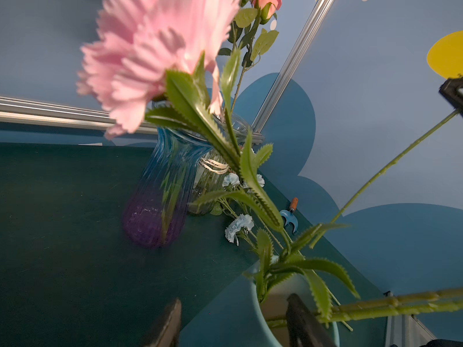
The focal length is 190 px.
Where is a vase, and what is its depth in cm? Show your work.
Position in the image: (154, 216)
Endpoints: (140, 178), (188, 197)
Span in the image = √((188 - 140)² + (197 - 178)²) = 52 px
Actual span ≈ 7.5 cm
Distance from the camera = focal length × actual span / span in the image = 190 × 7.5 / 52 = 27.4 cm
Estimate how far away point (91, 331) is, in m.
0.23
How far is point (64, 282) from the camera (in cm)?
24.7
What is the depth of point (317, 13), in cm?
59.3
